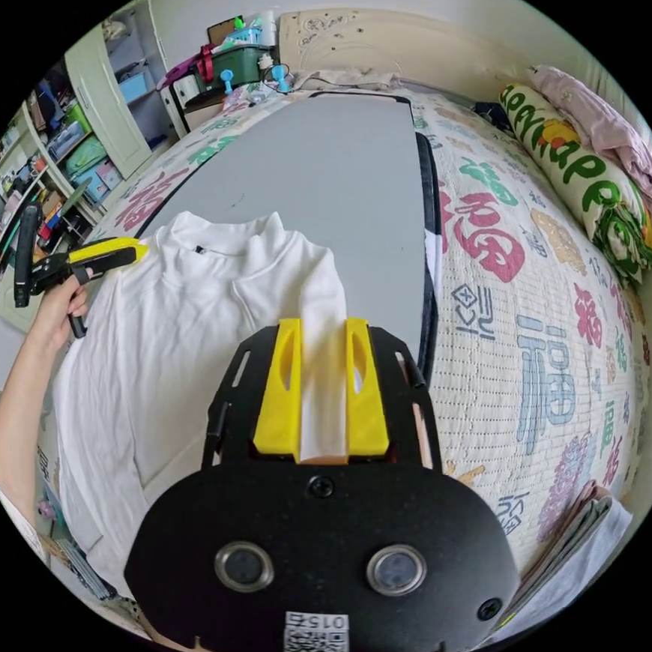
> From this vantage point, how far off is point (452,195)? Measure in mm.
The depth is 394 mm.
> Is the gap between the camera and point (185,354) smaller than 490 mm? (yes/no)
Yes
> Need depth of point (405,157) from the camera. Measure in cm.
Estimated at 44.0 cm.
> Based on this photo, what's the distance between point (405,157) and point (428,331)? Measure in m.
Roughly 0.492 m.
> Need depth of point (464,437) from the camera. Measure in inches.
Its depth is about 9.0 in.
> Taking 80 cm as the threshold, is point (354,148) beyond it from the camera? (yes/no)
No
